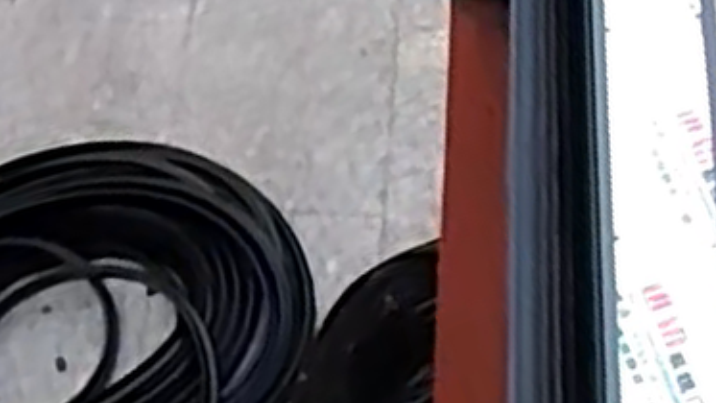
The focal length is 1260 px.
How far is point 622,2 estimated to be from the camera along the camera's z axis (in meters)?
0.42

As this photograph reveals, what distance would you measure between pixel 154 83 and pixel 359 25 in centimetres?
30.7

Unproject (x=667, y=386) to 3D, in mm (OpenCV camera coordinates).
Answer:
(86, 51, 354)

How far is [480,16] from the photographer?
22.98 inches

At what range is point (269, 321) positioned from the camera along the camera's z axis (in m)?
1.60

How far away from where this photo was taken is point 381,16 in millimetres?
1828

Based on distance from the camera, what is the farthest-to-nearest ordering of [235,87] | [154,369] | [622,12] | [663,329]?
[235,87]
[154,369]
[622,12]
[663,329]

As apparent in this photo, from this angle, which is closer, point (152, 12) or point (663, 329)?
point (663, 329)

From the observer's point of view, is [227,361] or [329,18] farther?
[329,18]

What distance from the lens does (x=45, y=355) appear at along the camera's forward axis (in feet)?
5.26

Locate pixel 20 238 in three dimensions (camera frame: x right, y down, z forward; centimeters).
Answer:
(-44.3, 4.9, 164.6)

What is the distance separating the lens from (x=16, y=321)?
5.316 ft

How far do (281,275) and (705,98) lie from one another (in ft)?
4.11

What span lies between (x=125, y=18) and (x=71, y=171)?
0.930 feet

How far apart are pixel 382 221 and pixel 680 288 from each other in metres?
1.29

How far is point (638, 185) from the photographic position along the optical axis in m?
0.38

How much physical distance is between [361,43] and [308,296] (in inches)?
15.83

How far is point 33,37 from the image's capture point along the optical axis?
6.045 ft

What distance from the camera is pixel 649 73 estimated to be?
401 mm

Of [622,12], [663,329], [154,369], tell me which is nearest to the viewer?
[663,329]

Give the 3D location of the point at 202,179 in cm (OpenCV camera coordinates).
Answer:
(-20.7, -3.0, 167.4)

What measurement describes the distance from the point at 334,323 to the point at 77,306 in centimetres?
34.9
